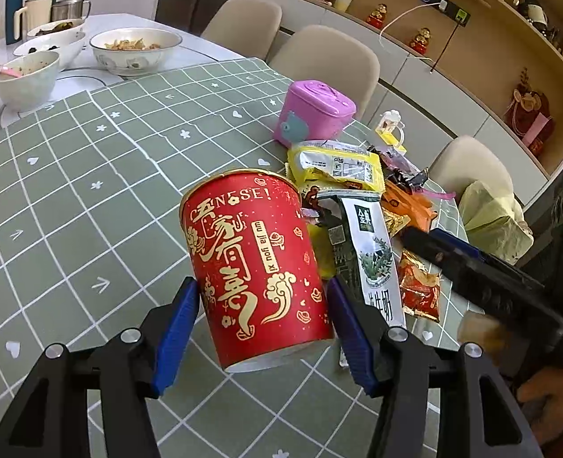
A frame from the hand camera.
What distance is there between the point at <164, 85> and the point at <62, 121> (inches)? approx. 7 in
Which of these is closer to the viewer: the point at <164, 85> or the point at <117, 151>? the point at <117, 151>
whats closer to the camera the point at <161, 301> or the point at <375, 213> the point at <161, 301>
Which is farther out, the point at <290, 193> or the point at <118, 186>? the point at <118, 186>
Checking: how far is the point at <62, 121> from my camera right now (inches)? approx. 10 in
